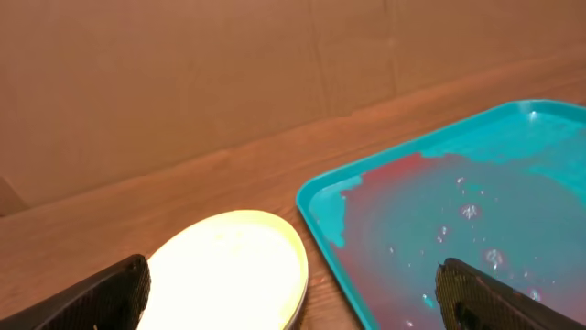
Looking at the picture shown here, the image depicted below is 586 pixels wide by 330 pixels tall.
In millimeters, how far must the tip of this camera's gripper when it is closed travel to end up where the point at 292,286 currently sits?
197

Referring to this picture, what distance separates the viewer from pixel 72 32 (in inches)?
19.15

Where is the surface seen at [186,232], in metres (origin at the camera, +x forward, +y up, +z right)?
(0.358, -0.080, -0.131)

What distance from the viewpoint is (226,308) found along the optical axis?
281mm

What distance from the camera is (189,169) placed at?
57.3cm

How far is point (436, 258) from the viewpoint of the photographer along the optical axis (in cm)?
27.7

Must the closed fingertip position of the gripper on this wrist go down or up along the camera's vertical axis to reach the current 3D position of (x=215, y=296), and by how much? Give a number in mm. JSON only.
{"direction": "down", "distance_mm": 97}

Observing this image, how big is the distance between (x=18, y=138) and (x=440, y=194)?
71.7 cm

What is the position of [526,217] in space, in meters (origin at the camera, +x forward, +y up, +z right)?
(0.291, -0.051, 0.229)

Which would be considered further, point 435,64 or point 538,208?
point 435,64

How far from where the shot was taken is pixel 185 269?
33.1 centimetres

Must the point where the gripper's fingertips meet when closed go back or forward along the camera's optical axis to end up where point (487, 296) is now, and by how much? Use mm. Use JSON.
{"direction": "back", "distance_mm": 23}

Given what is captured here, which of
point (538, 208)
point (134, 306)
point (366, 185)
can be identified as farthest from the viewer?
point (366, 185)

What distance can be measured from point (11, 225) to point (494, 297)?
2.486ft

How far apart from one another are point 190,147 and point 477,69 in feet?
2.102

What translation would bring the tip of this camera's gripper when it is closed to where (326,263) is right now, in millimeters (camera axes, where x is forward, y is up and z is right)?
(213, -67, 34)

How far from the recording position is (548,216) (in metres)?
0.286

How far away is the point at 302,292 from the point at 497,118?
41.3cm

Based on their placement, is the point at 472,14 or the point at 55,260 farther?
the point at 472,14

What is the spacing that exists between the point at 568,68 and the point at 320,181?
0.541 m

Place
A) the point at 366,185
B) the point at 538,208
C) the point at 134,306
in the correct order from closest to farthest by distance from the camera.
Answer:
the point at 134,306, the point at 538,208, the point at 366,185

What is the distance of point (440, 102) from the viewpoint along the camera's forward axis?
563 mm

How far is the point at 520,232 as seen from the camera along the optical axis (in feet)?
0.914

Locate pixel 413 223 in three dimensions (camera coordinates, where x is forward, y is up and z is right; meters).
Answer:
(0.321, -0.062, 0.128)

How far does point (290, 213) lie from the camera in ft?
1.279

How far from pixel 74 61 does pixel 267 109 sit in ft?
1.131

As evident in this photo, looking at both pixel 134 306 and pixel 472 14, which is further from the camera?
pixel 472 14
